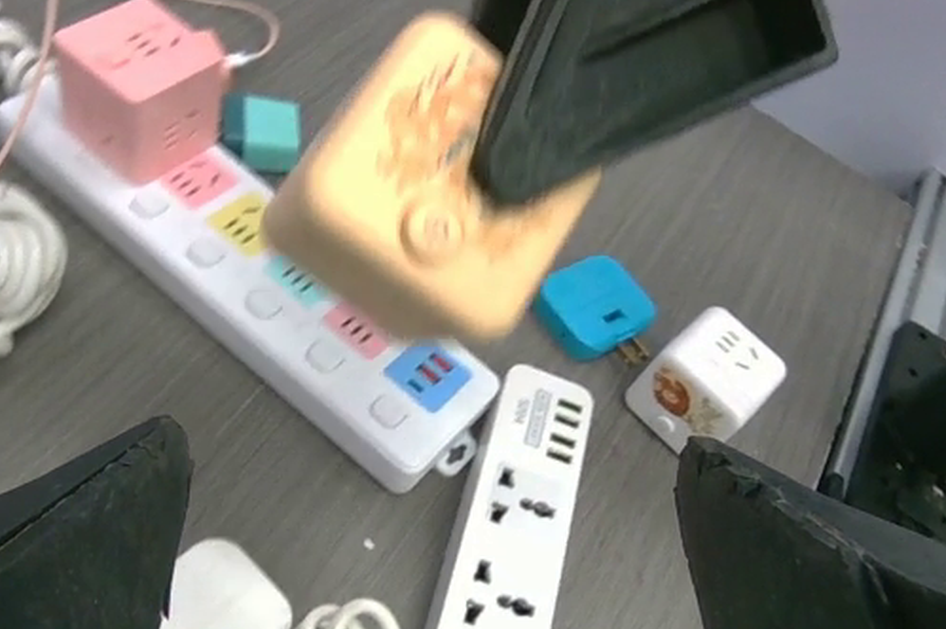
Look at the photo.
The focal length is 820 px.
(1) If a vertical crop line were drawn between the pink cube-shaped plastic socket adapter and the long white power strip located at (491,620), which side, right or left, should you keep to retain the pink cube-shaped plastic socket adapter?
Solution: left
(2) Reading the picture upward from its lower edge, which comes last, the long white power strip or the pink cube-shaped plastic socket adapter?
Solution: the pink cube-shaped plastic socket adapter
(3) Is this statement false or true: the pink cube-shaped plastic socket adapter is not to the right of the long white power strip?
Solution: true
